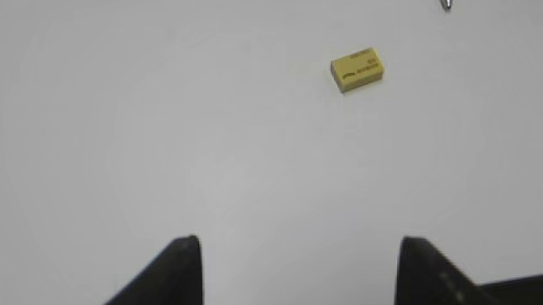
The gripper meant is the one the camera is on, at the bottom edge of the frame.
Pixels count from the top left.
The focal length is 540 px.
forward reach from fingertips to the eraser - 261 mm
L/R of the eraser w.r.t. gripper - right
